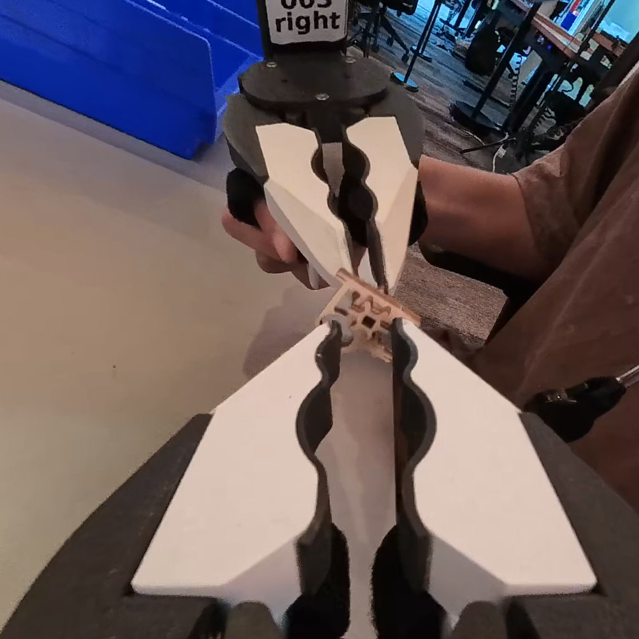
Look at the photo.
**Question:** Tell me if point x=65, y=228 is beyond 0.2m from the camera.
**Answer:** yes

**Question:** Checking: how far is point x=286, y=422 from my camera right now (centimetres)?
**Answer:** 9.2cm

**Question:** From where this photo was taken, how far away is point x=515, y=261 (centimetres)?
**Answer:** 36.8cm

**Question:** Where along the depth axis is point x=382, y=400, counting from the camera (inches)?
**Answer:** 12.2in

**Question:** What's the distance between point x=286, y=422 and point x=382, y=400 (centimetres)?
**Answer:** 22.8cm

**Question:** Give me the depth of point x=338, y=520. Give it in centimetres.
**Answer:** 23.4cm

